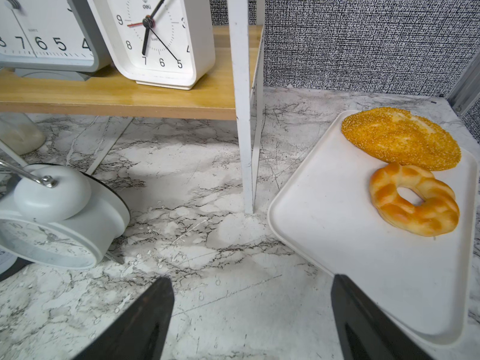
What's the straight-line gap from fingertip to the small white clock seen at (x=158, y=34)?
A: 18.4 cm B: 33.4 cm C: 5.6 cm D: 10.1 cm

A

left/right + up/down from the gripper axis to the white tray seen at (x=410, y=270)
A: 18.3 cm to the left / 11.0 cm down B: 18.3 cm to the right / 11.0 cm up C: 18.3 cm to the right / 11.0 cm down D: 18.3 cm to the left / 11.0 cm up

C

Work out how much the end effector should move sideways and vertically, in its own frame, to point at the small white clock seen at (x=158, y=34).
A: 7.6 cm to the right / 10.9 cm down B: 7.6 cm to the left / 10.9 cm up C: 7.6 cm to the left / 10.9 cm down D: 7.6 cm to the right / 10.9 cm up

B

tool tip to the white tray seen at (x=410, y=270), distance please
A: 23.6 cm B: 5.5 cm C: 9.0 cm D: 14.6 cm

A

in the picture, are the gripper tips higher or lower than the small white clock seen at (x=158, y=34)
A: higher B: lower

B

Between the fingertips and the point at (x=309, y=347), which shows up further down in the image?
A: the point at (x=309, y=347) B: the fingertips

A

